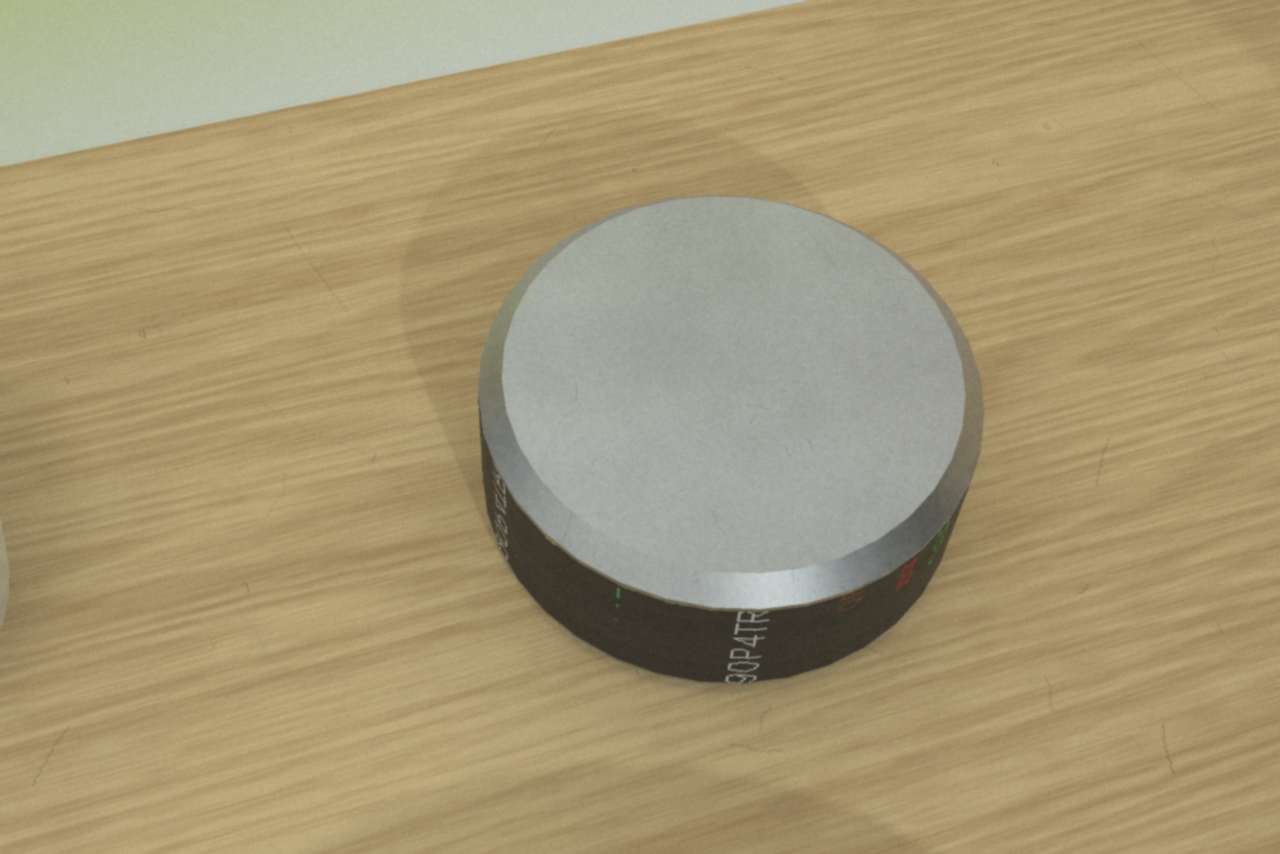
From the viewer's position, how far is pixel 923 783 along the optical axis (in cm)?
28.4

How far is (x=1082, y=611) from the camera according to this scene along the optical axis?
30.3 cm

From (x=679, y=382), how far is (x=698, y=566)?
0.114ft

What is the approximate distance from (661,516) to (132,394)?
11.2 centimetres

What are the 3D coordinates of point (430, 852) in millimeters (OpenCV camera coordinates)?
(-33, 68, 274)

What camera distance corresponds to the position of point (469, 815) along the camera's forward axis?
0.278 m

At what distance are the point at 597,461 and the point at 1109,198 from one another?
14.4cm

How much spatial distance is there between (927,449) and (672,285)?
5.2 centimetres

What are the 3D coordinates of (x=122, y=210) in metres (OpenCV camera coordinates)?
(-0.104, -0.043, 0.346)

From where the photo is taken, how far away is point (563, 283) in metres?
0.295

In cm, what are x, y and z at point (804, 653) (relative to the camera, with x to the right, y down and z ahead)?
(2.7, 3.7, 28.2)

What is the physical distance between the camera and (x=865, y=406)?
283mm

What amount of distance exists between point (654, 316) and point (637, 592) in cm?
5.1

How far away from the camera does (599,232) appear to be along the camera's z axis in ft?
0.990

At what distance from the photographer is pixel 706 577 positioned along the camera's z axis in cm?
26.5

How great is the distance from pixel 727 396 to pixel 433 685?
6.9 cm

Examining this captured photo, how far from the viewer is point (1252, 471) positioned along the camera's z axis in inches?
12.67

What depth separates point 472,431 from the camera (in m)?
0.319
